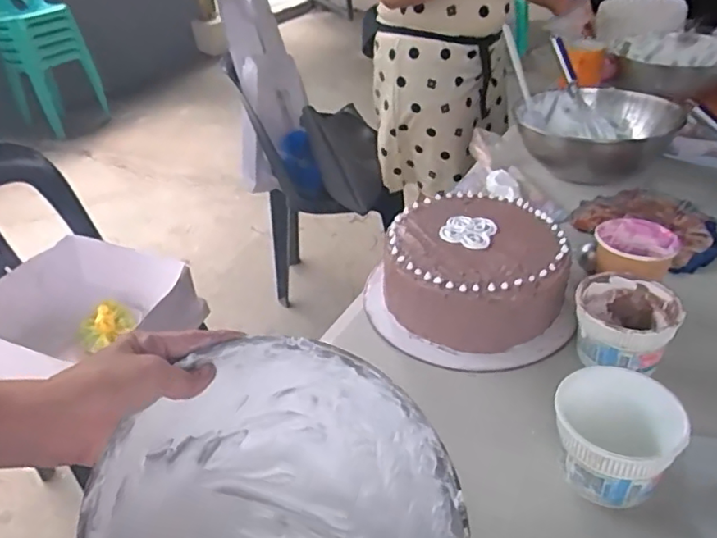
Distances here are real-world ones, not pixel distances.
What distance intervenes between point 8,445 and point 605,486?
0.398 m

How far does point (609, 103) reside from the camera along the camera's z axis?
3.000ft

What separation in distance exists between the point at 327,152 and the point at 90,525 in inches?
51.97

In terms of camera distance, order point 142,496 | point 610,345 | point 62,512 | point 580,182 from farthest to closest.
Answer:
point 62,512, point 580,182, point 610,345, point 142,496

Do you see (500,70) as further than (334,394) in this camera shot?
Yes

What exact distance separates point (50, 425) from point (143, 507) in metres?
0.107

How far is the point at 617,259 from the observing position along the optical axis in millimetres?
587

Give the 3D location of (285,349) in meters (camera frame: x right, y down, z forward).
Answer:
(-0.054, 0.060, 0.427)

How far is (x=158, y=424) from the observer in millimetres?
388

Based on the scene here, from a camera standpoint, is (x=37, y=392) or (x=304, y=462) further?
(x=304, y=462)

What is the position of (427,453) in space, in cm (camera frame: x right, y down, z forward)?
(5.1, 13.8, 43.0)

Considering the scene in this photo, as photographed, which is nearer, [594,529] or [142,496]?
[142,496]

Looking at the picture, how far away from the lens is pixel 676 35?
1.128 meters

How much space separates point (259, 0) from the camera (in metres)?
1.608

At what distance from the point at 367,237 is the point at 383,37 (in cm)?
86.2

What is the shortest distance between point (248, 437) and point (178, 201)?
6.897ft

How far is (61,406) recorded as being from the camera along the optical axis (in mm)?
311

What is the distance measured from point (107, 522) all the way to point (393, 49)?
1.165m

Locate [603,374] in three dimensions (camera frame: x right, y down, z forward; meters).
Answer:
(0.198, 0.085, 0.468)

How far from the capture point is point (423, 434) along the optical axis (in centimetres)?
43.1

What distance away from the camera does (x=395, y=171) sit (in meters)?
1.491

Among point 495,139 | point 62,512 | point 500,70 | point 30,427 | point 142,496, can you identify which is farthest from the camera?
point 500,70

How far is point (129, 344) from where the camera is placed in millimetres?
364
